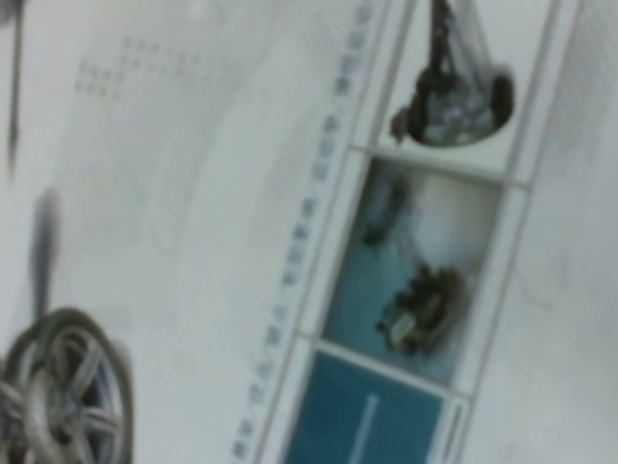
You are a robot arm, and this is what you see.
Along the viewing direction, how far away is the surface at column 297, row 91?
I'd say 5.7 inches.

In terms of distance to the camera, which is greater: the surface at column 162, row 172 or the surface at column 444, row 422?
The surface at column 162, row 172, by depth.

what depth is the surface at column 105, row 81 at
Looks like 6.5 inches.

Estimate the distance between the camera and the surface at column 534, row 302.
4.8 inches.

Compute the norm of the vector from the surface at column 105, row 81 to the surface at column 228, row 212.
~1.2 inches

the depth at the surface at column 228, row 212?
It's about 5.8 inches away.

